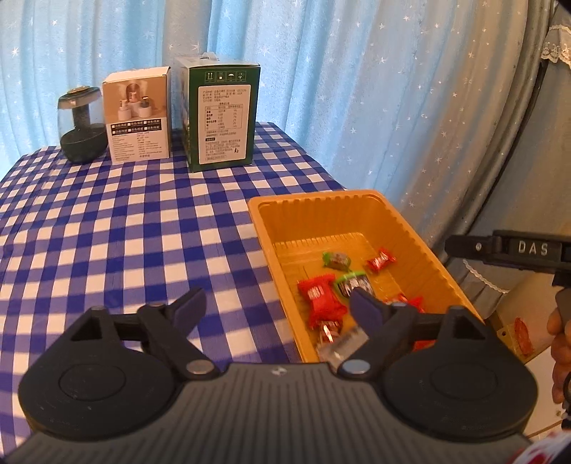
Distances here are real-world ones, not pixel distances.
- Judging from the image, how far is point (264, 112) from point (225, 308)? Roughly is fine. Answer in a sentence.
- The Euclidean distance from point (264, 112) to point (225, 308) measures 64 cm.
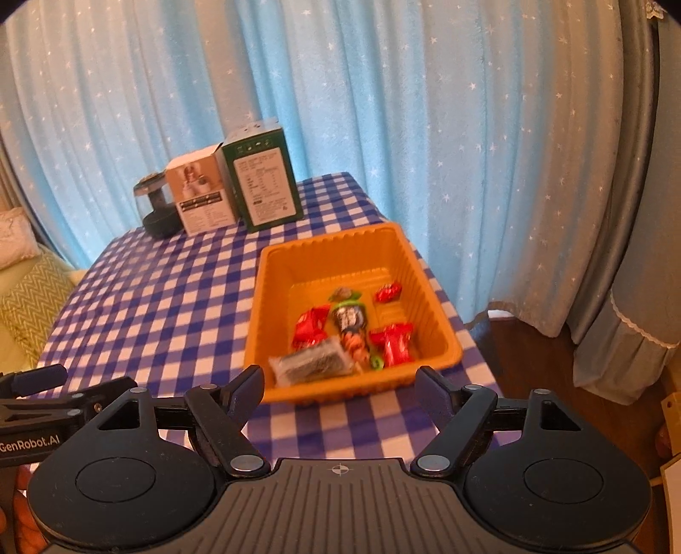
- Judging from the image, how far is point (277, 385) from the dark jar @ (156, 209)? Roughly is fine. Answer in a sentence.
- The Euclidean distance from point (277, 385) to the dark jar @ (156, 209) measures 67 cm.
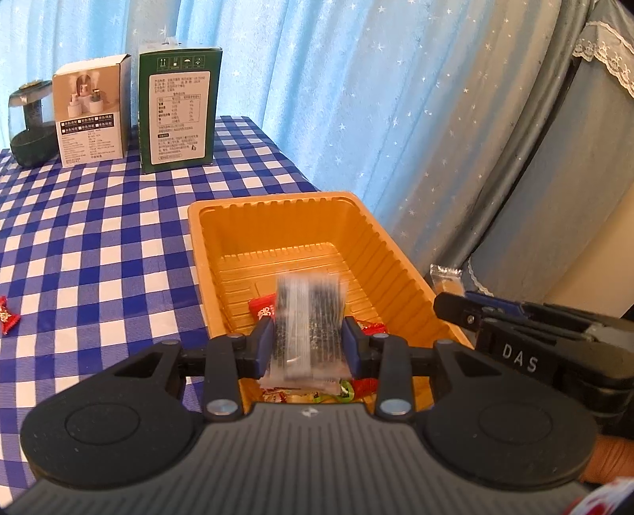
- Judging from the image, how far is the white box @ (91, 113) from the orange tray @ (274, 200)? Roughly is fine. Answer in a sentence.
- The Euclidean distance from the white box @ (91, 113) to the orange tray @ (274, 200) measures 38 cm.
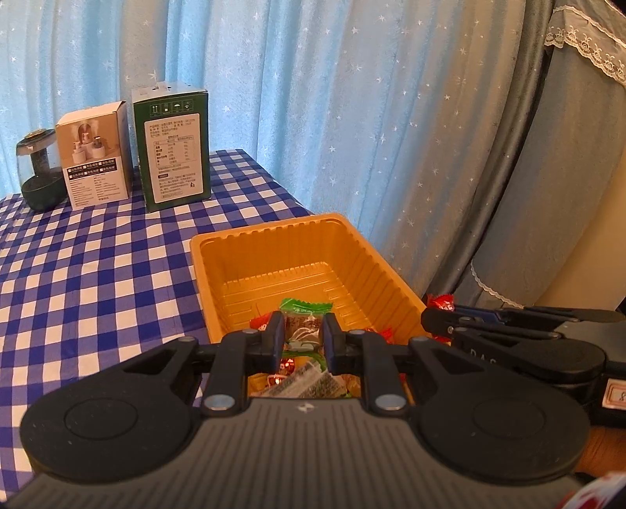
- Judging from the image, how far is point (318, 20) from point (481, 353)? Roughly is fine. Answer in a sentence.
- The Euclidean distance from point (318, 20) to point (481, 353) measures 83 cm.
